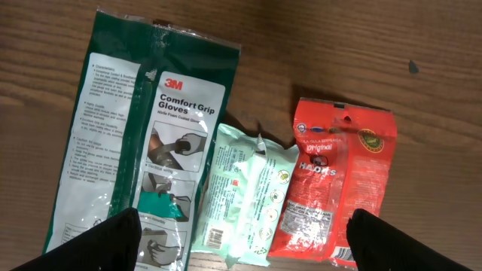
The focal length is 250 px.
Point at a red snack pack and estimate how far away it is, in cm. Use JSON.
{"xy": [339, 189], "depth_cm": 22.1}
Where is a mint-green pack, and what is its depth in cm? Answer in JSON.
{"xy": [245, 196], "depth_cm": 22.8}
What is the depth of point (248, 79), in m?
0.247
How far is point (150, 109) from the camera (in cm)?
22.2
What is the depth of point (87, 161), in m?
0.224
